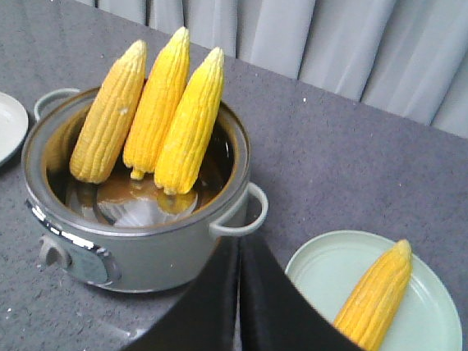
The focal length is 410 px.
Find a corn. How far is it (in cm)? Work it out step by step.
Pixel: (112, 111)
Opposite edges: (85, 181), (140, 40)
Apparent size = √((140 - 85)² + (181 - 40)²) = 151 px
Physical size ≈ 17.6 cm
Depth = focal length × physical size / apparent size = 410 × 17.6 / 151 = 47.8 cm
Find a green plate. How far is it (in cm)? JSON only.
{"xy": [424, 341], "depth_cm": 44.9}
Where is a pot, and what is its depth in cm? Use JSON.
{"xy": [157, 254], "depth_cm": 38.6}
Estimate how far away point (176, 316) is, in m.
0.075
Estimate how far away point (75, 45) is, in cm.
78.2
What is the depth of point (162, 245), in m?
0.378
